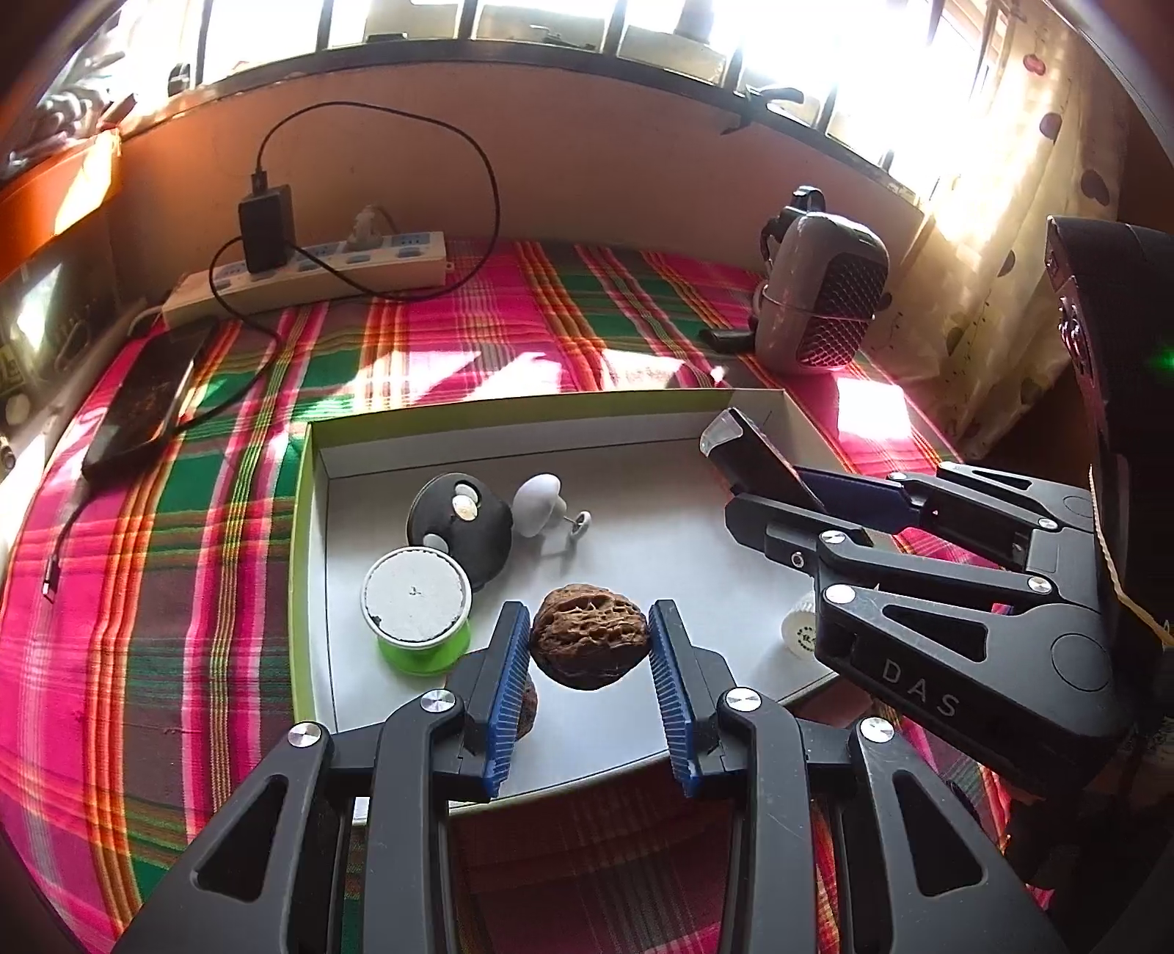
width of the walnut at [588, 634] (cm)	3
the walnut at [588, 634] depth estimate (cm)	10
